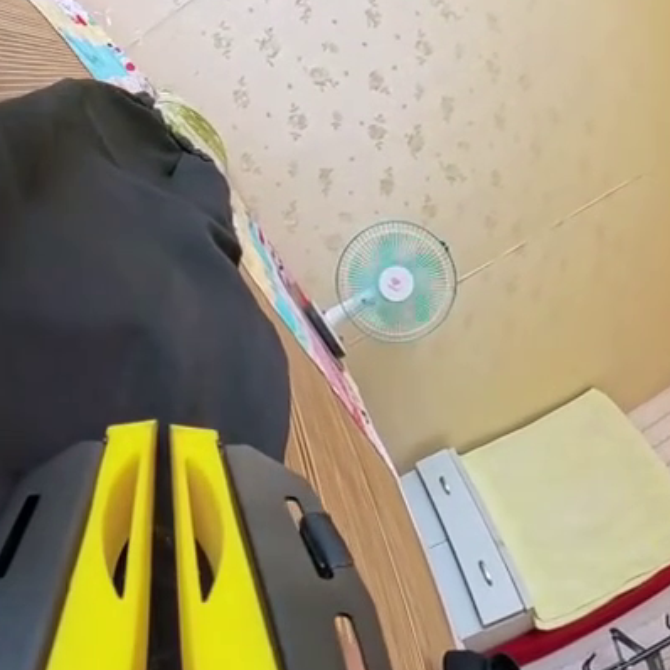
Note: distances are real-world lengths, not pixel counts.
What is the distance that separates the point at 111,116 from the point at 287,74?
1.51 meters

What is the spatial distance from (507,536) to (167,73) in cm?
286.0

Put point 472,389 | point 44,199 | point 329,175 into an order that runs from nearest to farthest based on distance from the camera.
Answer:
1. point 44,199
2. point 329,175
3. point 472,389

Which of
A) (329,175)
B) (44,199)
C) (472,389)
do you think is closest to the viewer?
(44,199)

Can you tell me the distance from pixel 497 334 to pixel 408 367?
57.3cm

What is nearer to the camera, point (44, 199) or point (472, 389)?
point (44, 199)

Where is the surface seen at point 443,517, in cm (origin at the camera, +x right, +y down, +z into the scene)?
(74.4, 109.9, 290.2)

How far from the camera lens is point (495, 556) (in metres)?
2.52

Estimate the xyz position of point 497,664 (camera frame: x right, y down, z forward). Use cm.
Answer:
(30.8, 49.2, 64.3)

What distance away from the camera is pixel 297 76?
69.56 inches

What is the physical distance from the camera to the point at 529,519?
269.2cm

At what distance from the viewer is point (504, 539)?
2.63 m

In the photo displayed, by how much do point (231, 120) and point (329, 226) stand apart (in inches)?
23.86

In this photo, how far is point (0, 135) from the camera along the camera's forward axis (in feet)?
0.58

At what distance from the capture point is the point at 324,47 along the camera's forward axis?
1744 millimetres

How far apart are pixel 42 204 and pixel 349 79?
190.1 cm

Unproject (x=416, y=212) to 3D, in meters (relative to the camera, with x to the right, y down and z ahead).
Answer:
(0.386, -0.556, 2.218)

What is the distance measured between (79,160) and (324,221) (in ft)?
6.02

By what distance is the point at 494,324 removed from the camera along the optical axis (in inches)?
107.26

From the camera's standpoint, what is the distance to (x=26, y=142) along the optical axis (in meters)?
0.21

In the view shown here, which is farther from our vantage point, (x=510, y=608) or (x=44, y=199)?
(x=510, y=608)

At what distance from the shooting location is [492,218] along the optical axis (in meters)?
2.36
